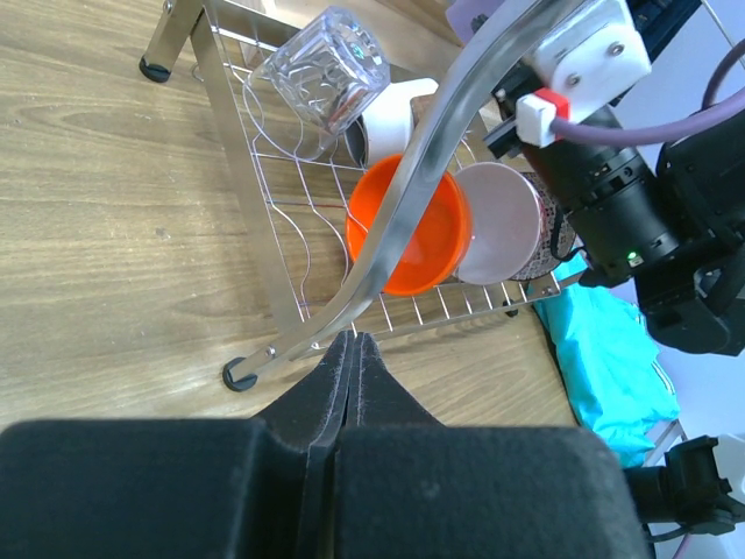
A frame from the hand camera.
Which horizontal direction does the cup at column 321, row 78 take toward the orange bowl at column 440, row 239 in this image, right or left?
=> Right
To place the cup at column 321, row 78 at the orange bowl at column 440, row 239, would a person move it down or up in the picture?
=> Down
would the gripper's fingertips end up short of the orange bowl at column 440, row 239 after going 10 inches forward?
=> No
